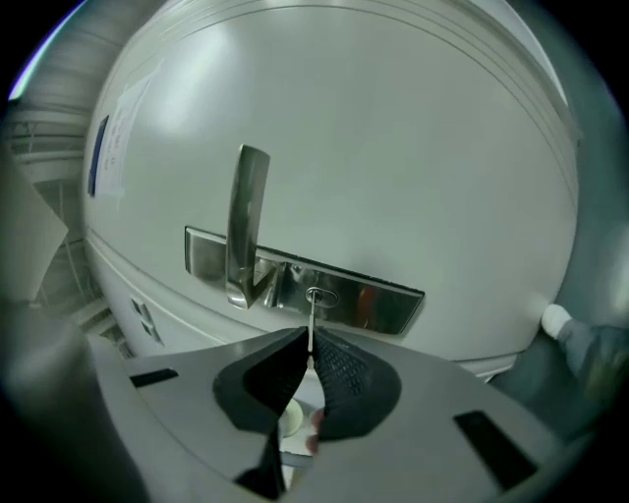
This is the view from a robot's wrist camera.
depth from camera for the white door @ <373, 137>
Its depth is about 121 mm.
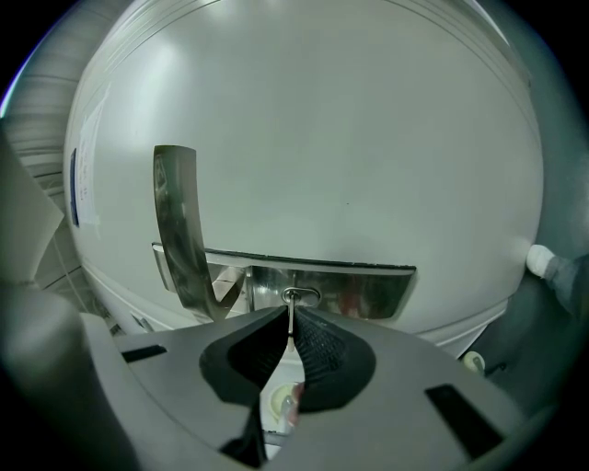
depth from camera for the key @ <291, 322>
Its depth is about 101 mm.
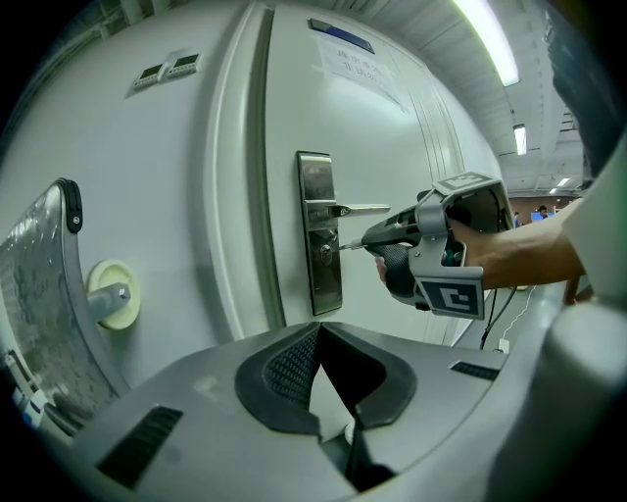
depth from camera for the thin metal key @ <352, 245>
Its depth is about 248 mm.
